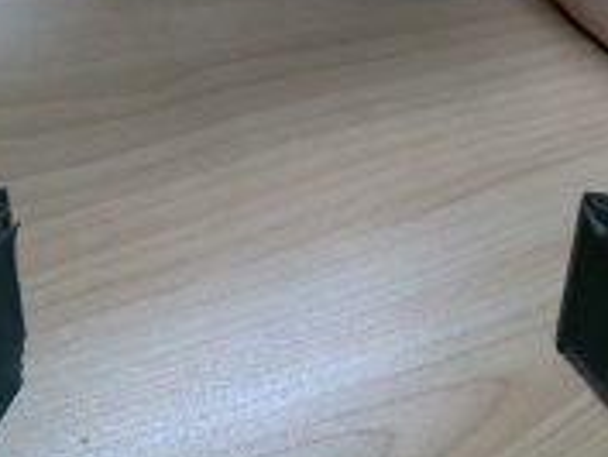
Q: Tell me how far into the scene point (544, 348) sits, measured from the camera. (Unit: inches)
A: about 8.2 inches
Q: Any idea how far point (403, 91) is from point (39, 345) (inches)?
A: about 6.2 inches
Q: From the camera's point of view, which is nearer: point (39, 345) or point (255, 214)?
A: point (39, 345)
Q: Along the viewing direction, how far away is point (431, 286) (inches)?
A: about 8.3 inches
